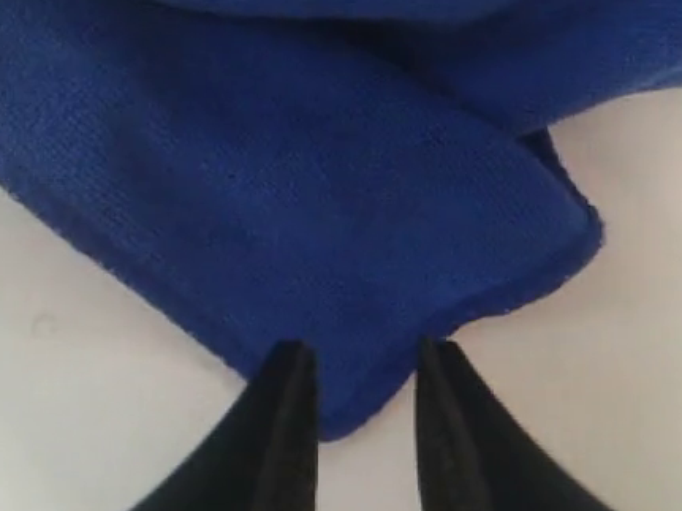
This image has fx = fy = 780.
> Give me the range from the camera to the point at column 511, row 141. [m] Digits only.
0.141
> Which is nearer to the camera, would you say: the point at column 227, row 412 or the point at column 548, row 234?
point at column 227, row 412
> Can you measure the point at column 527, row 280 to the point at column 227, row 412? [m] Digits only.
0.076
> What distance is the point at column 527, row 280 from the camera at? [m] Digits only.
0.151
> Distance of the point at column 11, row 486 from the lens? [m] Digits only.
0.148
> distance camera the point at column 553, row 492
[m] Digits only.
0.079
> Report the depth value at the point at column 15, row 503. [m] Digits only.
0.148
